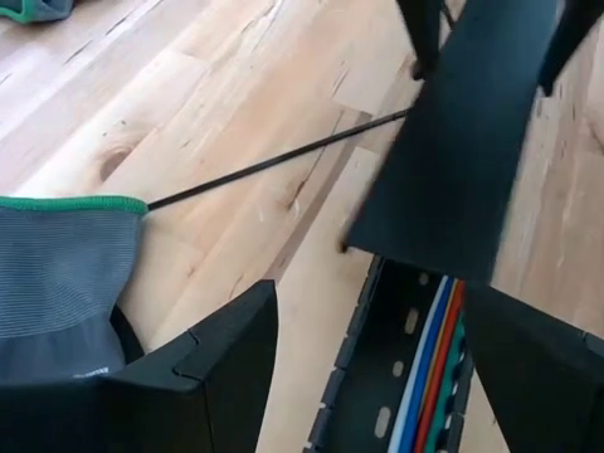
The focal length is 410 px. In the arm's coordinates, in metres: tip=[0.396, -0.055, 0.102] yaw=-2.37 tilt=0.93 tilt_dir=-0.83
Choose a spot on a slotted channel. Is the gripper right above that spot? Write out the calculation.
Slotted channel: at (366, 397)
Going straight down, the gripper lands at: (350, 385)
Gap right in the picture ≈ 0.008 m
Gap up in the picture ≈ -0.005 m
Picture right, in the arm's axes = (cos(yaw), sin(yaw)) = (cos(-2.37), sin(-2.37)) = (-0.717, -0.697)
Picture up, in the arm's axes = (-sin(yaw), cos(yaw)) = (0.697, -0.717)
Move = gap right * picture right + gap up * picture up = 0.008 * (-0.717, -0.697) + (-0.005) * (0.697, -0.717) = (-0.009, -0.002) m
Goal = tip + move = (0.396, -0.055) + (-0.009, -0.002) = (0.387, -0.057) m
Distance to move = sqrt((-0.009)^2 + (-0.002)^2) = 0.009 m
Lined up (within 0.02 m)? 0.009 < 0.02, so yes
